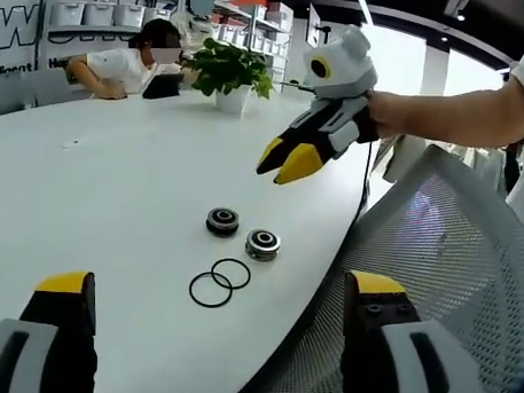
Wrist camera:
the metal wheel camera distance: 27.5 centimeters
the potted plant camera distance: 89.5 centimeters
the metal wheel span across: 4.1 centimeters
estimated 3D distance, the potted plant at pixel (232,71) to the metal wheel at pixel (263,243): 77.0 centimeters
